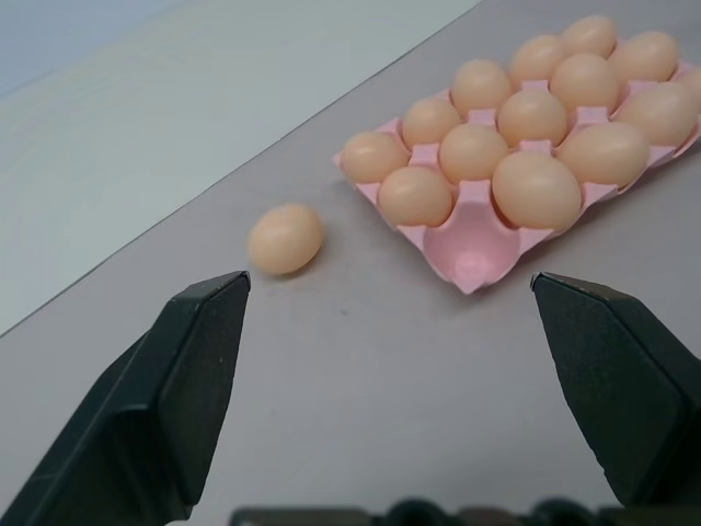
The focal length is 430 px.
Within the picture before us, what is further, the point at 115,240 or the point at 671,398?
the point at 115,240

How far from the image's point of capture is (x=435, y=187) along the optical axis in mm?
236

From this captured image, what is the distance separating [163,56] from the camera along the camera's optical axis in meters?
0.491

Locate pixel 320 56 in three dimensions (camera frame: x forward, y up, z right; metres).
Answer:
(0.423, 0.205, -0.030)

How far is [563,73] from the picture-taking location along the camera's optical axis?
0.266 m

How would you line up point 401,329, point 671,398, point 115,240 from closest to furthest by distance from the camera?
point 671,398 < point 401,329 < point 115,240

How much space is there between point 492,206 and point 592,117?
87mm

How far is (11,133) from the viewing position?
450mm

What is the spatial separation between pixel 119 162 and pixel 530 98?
1.087ft

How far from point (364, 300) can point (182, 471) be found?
0.585ft

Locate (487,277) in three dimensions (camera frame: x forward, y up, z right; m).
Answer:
(0.225, -0.007, 0.071)

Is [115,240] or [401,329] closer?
[401,329]

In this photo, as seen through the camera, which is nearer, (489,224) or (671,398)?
(671,398)

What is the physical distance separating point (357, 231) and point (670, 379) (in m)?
0.220

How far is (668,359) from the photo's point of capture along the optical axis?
64 millimetres

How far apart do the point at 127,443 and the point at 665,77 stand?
0.345 m

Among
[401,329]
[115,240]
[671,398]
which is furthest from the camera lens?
[115,240]

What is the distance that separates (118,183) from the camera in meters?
0.355

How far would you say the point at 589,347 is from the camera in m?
0.081

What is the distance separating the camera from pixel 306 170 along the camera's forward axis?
1.046 ft

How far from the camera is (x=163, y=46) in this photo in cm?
50.7

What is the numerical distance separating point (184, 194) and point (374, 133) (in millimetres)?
156

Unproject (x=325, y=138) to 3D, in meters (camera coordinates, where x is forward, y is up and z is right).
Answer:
(0.338, 0.099, -0.020)
